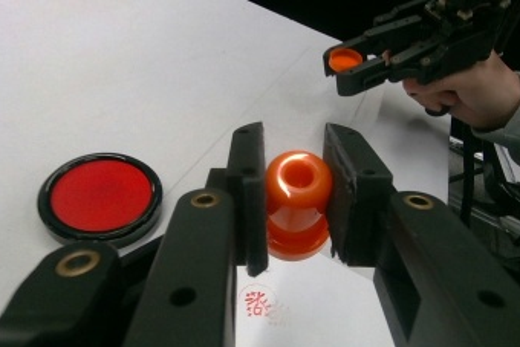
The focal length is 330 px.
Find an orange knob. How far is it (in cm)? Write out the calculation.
Location: (299, 175)
Edges: (299, 152), (299, 259)
Apparent span = 259 − 152 = 107 px
Real span ≈ 3.2 cm
Depth = focal length × real span ÷ apparent span = 330 × 3.2 ÷ 107 = 9.9 cm
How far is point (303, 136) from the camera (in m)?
0.308
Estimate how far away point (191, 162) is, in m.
0.251
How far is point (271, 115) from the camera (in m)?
0.318
